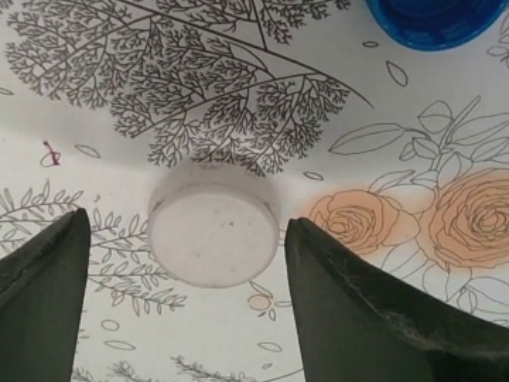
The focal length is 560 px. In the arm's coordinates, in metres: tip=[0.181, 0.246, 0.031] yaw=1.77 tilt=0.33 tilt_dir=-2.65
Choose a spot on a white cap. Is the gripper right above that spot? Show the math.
White cap: at (214, 227)
Where the gripper would land: (192, 198)
Gap right in the picture ≈ 0.007 m
Gap up in the picture ≈ -0.009 m
Picture right, in the arm's axes = (cos(yaw), sin(yaw)) = (cos(1.77), sin(1.77)) = (-0.198, 0.980)
Picture up, in the arm's axes = (-sin(yaw), cos(yaw)) = (-0.980, -0.198)
Move = gap right · picture right + gap up · picture up = 0.007 · (-0.198, 0.980) + (-0.009) · (-0.980, -0.198) = (0.007, 0.009) m
Target = tip + move = (0.181, 0.246) + (0.007, 0.009) = (0.188, 0.255) m
Length of the move = √(0.007² + 0.009²) = 0.011 m
Lined up (within 0.02 m)? 0.011 < 0.02, so yes
